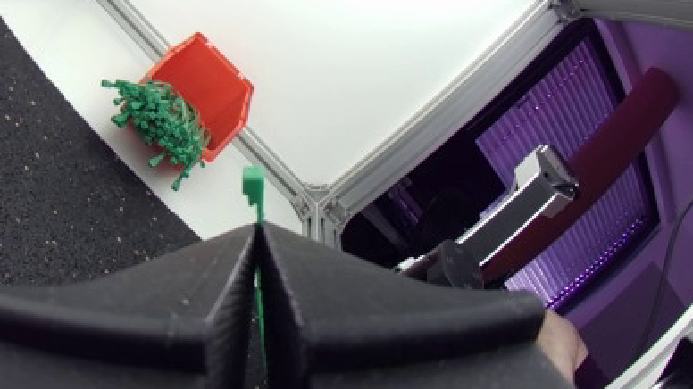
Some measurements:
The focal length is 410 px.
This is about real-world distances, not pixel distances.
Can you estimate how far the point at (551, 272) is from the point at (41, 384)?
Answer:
377.0 cm.
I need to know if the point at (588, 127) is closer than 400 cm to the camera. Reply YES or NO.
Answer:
YES.
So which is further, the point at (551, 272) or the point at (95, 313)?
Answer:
The point at (551, 272).
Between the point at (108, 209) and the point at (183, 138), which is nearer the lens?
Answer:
The point at (108, 209).
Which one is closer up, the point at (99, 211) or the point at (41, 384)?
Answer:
The point at (41, 384).
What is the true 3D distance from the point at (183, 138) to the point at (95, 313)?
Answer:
43.1 cm.
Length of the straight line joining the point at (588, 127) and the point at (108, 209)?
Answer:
318.1 cm.
